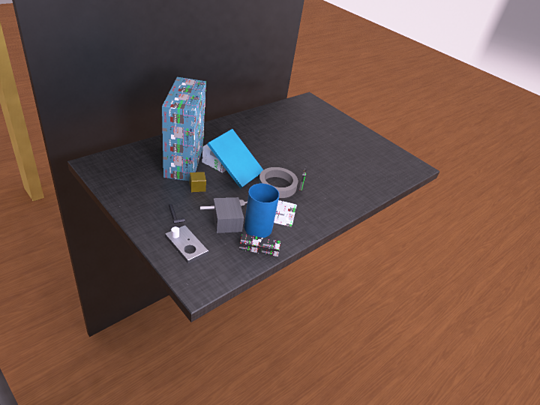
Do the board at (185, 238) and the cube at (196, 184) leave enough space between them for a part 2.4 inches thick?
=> yes
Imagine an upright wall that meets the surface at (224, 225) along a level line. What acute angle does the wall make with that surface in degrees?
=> 0 degrees
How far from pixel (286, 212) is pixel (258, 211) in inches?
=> 5.8 inches
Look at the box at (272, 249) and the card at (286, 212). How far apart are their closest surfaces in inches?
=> 3.1 inches
